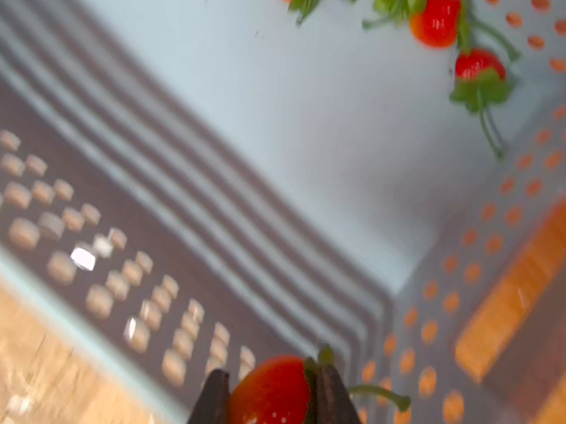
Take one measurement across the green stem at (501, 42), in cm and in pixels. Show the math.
Actual size ≈ 2.9 cm
Edges: (476, 18), (518, 58)
Apparent size = √((518 − 476)² + (58 − 18)²) = 58 px
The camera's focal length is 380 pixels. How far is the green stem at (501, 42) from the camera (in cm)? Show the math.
Distance = focal length × actual size / apparent size = 380 × 2.9 / 58 = 19.0 cm
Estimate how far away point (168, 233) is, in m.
0.187
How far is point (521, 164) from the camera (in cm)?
18.6
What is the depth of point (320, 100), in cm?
19.5
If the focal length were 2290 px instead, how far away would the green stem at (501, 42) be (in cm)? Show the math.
Distance = focal length × actual size / apparent size = 2290 × 2.9 / 58 = 114.5 cm
